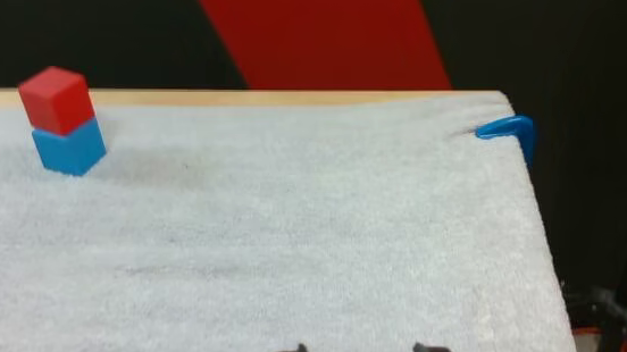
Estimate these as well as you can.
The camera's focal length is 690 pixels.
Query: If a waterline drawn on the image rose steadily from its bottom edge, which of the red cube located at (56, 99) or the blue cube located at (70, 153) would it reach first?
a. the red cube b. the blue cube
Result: b. the blue cube
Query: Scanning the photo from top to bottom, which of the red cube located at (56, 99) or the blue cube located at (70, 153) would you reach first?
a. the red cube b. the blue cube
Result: a. the red cube
